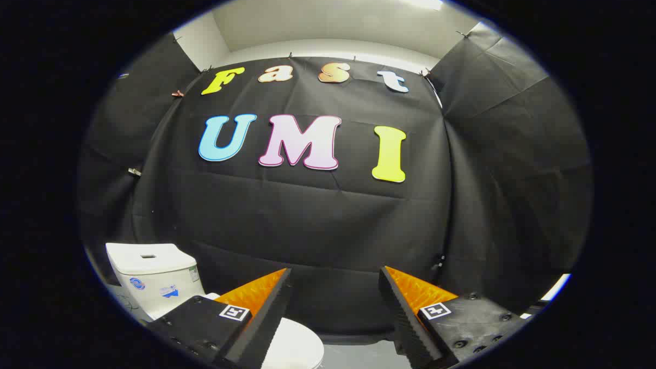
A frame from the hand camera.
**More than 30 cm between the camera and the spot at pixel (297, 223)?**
yes

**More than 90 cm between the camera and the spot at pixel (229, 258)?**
no

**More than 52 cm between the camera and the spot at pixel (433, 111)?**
yes

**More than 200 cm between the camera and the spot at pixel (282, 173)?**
no

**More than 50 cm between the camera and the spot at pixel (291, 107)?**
yes

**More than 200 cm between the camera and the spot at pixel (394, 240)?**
no

